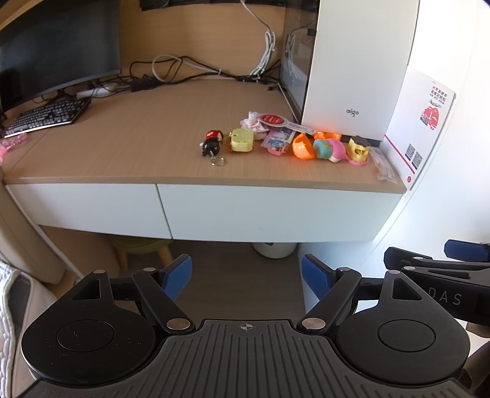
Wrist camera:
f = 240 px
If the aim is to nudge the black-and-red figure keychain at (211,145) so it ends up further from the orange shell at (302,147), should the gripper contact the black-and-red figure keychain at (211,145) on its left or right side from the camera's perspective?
right
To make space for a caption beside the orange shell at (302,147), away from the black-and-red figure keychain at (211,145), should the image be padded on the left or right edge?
right
